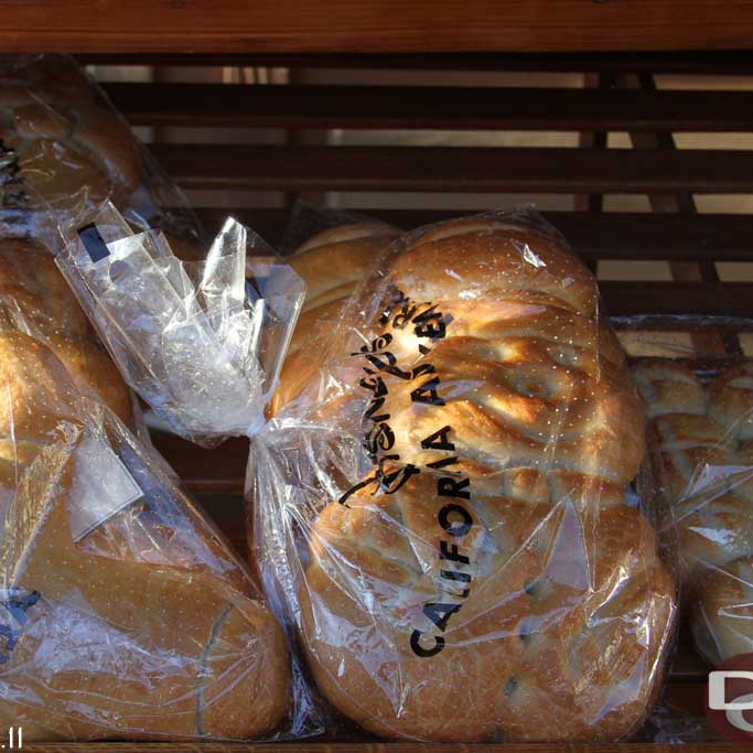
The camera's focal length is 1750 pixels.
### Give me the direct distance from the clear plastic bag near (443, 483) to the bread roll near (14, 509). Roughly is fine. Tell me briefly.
20 centimetres or so.

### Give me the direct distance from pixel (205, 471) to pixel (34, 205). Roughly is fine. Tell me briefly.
23 centimetres or so.

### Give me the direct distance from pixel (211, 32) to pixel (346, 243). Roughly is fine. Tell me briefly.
24 centimetres or so.

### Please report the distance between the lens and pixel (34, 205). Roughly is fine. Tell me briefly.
Somewhere near 110 centimetres.

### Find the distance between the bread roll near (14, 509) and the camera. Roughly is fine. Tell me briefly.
I'd say 81 centimetres.

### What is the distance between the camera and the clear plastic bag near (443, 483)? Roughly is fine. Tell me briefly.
The clear plastic bag near (443, 483) sits about 82 centimetres away.

